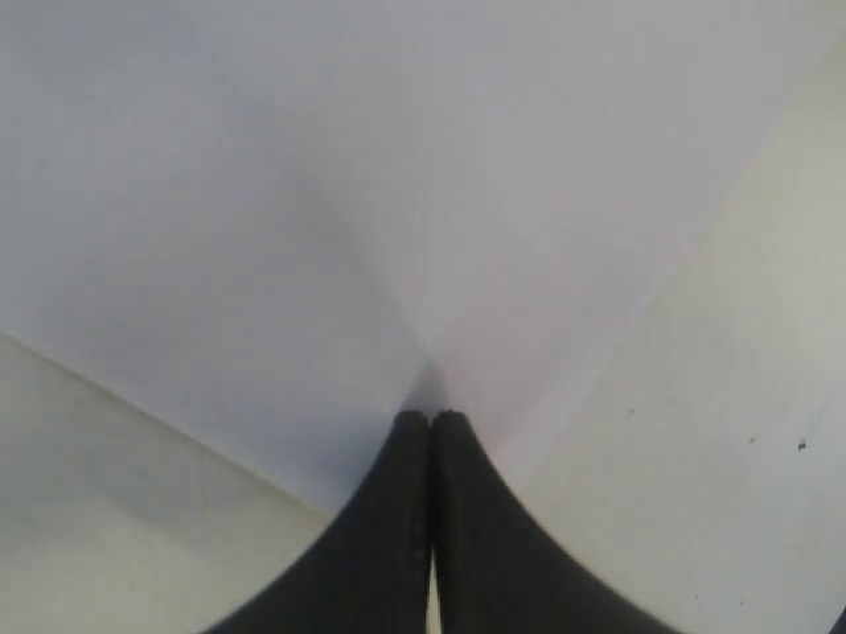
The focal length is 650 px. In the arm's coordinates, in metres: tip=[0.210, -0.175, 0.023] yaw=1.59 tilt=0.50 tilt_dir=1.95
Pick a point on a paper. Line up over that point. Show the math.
Paper: at (295, 221)
Spot straight below the gripper: (418, 451)
Gap right in the image ≈ -0.023 m
Gap up in the image ≈ 0.044 m
Image right, in the arm's axes = (cos(yaw), sin(yaw)) = (cos(1.59), sin(1.59)) = (-0.019, 1.000)
Image up, in the arm's axes = (-sin(yaw), cos(yaw)) = (-1.000, -0.019)
Move = gap right * image right + gap up * image up = -0.023 * (-0.019, 1.000) + 0.044 * (-1.000, -0.019) = (-0.044, -0.024) m
Target = tip + move = (0.210, -0.175) + (-0.044, -0.024) = (0.166, -0.199) m
Length of the move = sqrt((-0.044)^2 + (-0.024)^2) = 0.050 m
Lined up already (within 0.02 m)? 0.050 >= 0.02, so no
